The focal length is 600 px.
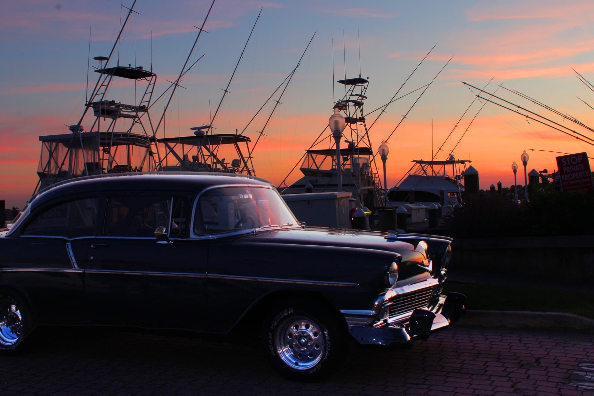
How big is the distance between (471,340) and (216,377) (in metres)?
2.73

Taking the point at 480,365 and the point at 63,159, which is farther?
the point at 63,159

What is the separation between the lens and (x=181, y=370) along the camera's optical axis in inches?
212

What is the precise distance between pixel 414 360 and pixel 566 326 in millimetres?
2060

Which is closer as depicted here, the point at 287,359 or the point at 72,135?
the point at 287,359

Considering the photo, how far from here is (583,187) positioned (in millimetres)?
11036

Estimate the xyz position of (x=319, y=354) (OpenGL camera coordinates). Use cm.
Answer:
(19, -127, -482)

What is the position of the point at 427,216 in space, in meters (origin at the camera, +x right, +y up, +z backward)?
(6.21, -0.90, -28.26)

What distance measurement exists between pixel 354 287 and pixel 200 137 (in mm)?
20960

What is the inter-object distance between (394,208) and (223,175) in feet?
22.5

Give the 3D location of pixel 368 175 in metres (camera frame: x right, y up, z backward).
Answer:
(3.76, 1.17, -31.49)

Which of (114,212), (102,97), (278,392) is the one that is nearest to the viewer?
(278,392)

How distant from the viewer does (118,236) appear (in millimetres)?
5549

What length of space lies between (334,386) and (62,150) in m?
20.5

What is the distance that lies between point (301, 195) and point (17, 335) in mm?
7457

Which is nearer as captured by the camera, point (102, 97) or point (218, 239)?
point (218, 239)

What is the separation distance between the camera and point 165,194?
217 inches

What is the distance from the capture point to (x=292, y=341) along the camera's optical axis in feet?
16.1

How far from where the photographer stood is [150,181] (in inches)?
224

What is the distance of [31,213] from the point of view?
6.04 metres

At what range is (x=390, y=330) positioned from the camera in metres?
4.61

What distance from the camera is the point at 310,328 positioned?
4837 mm

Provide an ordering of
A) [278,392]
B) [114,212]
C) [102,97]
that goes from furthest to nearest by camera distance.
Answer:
[102,97], [114,212], [278,392]
